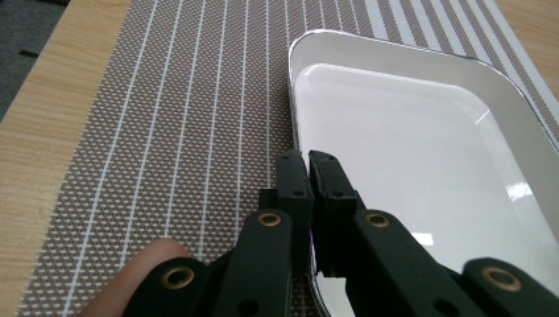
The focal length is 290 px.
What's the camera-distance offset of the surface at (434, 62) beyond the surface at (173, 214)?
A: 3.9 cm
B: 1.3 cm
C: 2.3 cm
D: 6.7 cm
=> D: 6.7 cm
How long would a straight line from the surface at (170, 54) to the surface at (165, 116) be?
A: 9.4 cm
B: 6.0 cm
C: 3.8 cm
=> C: 3.8 cm
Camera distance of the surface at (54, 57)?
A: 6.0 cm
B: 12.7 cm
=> B: 12.7 cm
